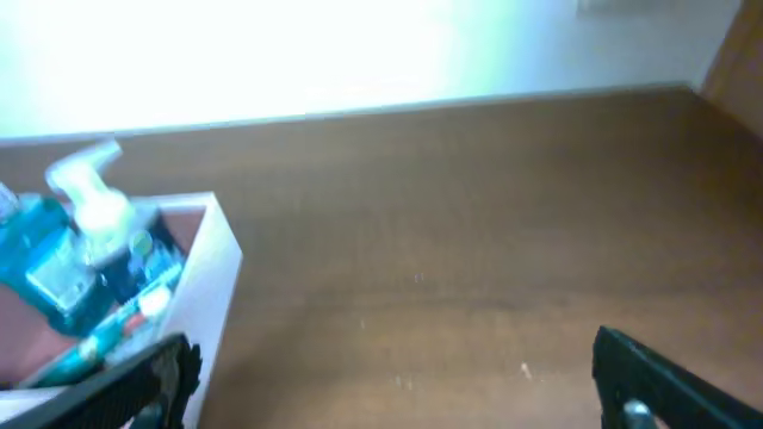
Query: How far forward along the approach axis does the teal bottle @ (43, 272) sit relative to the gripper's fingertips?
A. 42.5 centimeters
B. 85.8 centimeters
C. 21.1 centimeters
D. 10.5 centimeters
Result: C.
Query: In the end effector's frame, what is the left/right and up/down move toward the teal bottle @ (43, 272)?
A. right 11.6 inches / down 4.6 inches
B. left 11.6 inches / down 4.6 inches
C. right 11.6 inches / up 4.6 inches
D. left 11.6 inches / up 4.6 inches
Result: B.
